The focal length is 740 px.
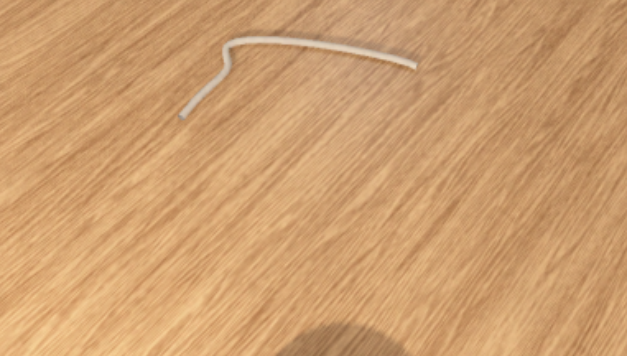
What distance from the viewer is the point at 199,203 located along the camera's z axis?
1.893 ft

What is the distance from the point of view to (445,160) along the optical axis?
0.611 meters

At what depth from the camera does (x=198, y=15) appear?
2.202ft

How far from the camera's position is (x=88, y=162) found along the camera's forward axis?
589mm
